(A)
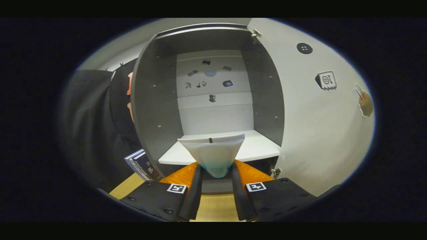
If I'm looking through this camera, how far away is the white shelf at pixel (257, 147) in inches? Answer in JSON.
{"result_in": 13.3}
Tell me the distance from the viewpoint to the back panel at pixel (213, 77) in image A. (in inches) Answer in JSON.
{"result_in": 20.6}
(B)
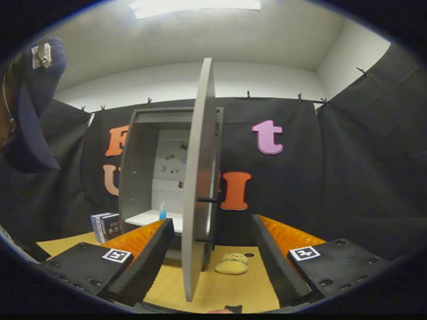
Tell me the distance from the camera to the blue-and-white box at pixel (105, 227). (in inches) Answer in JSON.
{"result_in": 26.7}
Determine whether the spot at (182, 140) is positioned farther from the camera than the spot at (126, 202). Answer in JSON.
{"result": true}
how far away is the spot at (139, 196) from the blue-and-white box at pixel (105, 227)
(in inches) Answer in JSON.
{"result_in": 13.6}
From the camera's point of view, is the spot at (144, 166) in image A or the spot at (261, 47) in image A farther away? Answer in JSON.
{"result": "spot at (144, 166) in image A"}
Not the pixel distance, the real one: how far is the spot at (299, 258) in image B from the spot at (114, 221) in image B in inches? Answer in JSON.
{"result_in": 41.7}
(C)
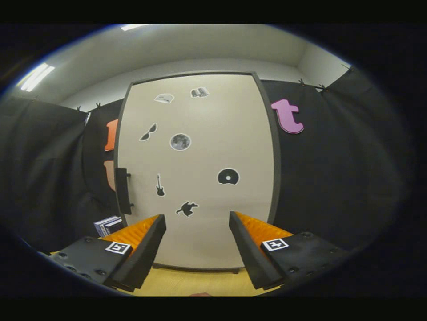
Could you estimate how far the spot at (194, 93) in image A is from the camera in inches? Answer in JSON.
{"result_in": 21.2}
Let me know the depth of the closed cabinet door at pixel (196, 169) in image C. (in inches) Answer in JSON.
{"result_in": 11.0}
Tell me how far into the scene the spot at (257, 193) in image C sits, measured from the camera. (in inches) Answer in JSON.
{"result_in": 11.0}
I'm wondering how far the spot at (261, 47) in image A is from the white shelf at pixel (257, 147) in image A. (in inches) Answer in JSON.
{"result_in": 16.6}
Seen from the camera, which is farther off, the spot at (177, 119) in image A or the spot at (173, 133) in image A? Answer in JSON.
{"result": "spot at (177, 119) in image A"}
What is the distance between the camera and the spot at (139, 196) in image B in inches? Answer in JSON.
{"result_in": 29.9}
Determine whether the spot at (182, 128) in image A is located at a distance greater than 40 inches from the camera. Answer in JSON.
{"result": false}
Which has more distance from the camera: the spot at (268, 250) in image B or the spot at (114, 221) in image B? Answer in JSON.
{"result": "spot at (114, 221) in image B"}
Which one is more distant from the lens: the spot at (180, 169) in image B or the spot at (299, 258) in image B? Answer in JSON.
{"result": "spot at (180, 169) in image B"}
